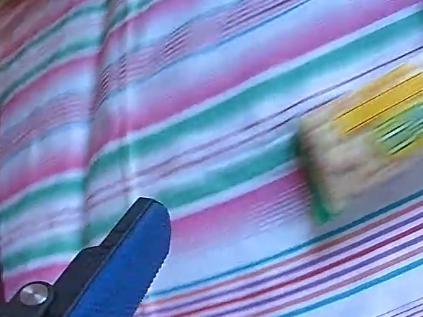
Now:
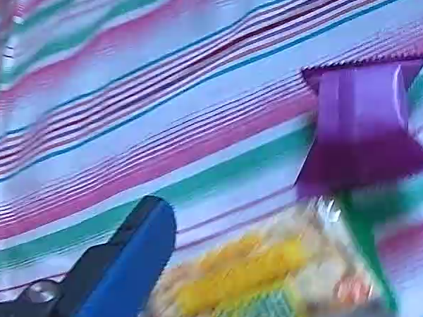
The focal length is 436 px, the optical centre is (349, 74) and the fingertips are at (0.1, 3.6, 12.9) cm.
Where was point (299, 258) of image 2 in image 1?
out of view
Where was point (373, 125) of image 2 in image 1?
out of view
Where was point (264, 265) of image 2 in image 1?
[414, 85]
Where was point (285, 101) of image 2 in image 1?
out of view
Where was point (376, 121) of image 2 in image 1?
out of view
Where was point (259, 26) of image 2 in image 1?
out of view
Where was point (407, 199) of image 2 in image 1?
out of view
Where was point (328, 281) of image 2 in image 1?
out of view
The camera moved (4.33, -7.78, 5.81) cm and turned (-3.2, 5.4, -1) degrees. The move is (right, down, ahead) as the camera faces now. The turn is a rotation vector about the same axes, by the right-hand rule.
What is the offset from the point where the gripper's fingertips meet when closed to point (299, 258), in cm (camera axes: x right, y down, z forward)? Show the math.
Same point in image 1: out of view, so can't triangulate
Estimated depth ≈ 15.1 cm
Right of the camera ≈ -1.8 cm
Down from the camera ≈ 6.9 cm
From the fingertips = (right, down, depth) - fingertips = (-1.8, 6.9, 15.1) - (0.1, 3.6, 12.9) = (-1.9, 3.3, 2.2) cm
Between the fingers? no
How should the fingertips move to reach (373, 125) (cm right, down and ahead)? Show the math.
Same point in image 1: out of view, so can't triangulate
Estimated depth ≈ 16.3 cm
Right of the camera = (x - centre x) * depth / focal length = (373 - 349) * 16.3 / 436 = 0.9 cm
Down from the camera = (y - centre y) * depth / focal length = (125 - 74) * 16.3 / 436 = 1.9 cm
From the fingertips = (right, down, depth) - fingertips = (0.9, 1.9, 16.3) - (0.1, 3.6, 12.9) = (0.8, -1.7, 3.4) cm
Between the fingers? no
